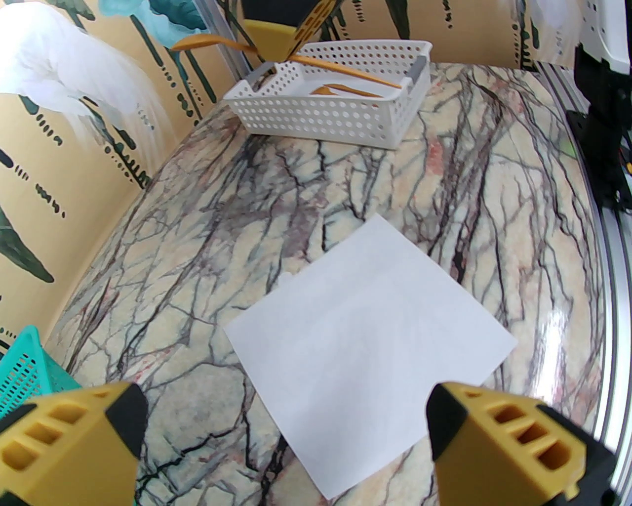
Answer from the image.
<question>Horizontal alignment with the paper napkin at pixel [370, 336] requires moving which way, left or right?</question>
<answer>right</answer>
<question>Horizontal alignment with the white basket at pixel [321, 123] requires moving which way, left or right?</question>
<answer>right</answer>
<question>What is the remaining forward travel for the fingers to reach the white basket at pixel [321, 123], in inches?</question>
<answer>15.2 inches</answer>
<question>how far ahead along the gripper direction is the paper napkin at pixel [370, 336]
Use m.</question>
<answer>0.137 meters</answer>
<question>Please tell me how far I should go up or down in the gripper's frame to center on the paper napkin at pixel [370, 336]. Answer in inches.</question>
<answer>4.3 inches down</answer>
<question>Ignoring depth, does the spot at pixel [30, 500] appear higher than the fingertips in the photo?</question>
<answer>no</answer>
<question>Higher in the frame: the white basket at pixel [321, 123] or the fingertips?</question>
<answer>the white basket at pixel [321, 123]</answer>
